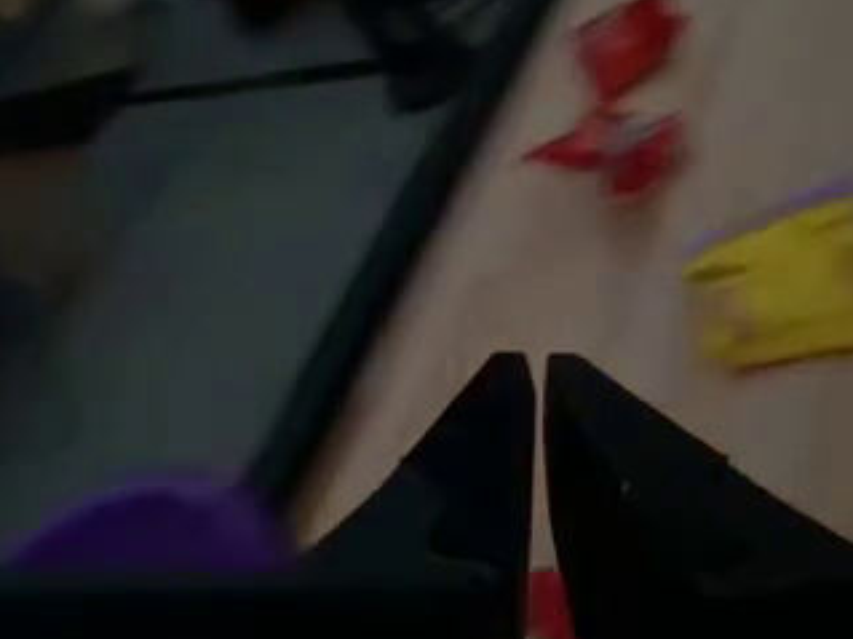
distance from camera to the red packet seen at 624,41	46.5 centimetres.
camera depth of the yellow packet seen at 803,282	32.8 centimetres.
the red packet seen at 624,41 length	5.8 centimetres.
